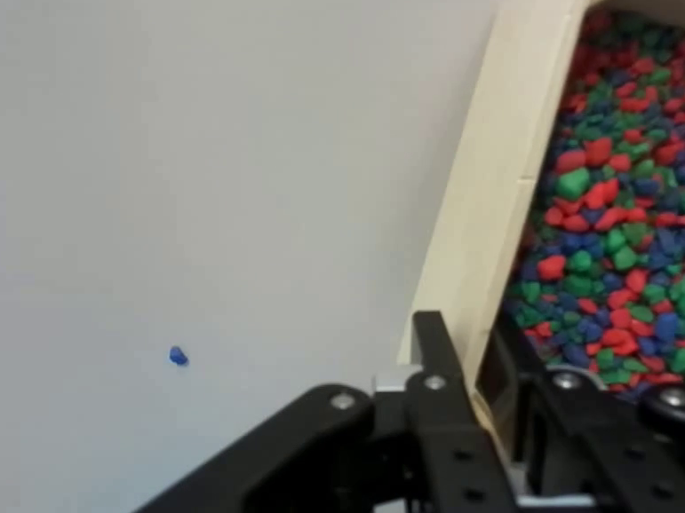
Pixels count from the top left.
**Question:** How far from the camera would you say the spot at pixel [404, 468] is, in inches? Answer in a sentence.
**Answer:** In camera coordinates, the spot at pixel [404, 468] has a depth of 4.8 inches.

**Question:** From where the camera stands, is the wooden box at [508, 130] or the spot at pixel [227, 37] closer? Answer in a sentence.
**Answer:** Looking at the wooden box at [508, 130] and the spot at pixel [227, 37], the camera sits closer to the wooden box at [508, 130].

**Question:** Is the spot at pixel [38, 505] more than 8 inches from where the picture was taken? True or false?
**Answer:** True

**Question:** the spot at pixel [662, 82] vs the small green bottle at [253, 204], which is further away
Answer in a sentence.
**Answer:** I can't answer that: there isn't a small green bottle in the photo.

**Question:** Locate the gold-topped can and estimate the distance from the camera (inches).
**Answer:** I don't see a gold-topped can.

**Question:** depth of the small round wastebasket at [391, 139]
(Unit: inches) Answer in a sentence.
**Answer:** No small round wastebasket in view, so I can't say.

